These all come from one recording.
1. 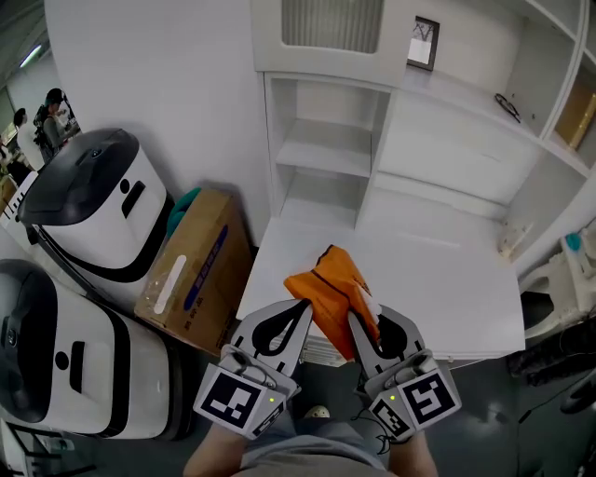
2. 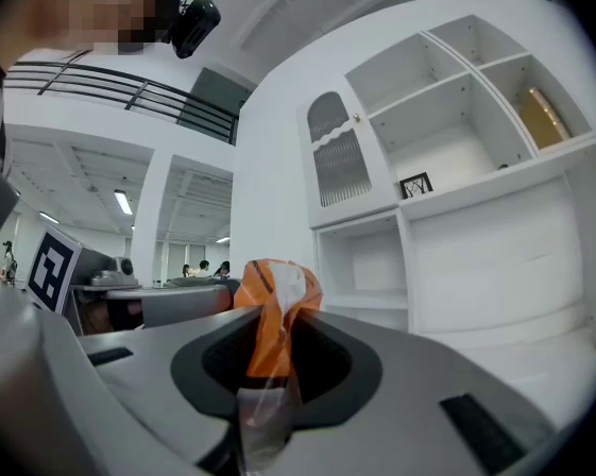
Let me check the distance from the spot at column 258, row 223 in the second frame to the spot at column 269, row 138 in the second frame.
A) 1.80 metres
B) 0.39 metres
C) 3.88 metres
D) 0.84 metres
D
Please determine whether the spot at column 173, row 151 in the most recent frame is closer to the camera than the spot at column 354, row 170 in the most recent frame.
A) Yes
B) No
B
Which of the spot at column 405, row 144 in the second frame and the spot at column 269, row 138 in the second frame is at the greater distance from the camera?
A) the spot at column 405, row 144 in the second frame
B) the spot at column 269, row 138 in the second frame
B
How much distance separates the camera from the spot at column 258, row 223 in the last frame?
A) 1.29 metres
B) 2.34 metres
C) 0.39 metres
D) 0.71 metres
A
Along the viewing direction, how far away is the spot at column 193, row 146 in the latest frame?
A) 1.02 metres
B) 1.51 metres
B
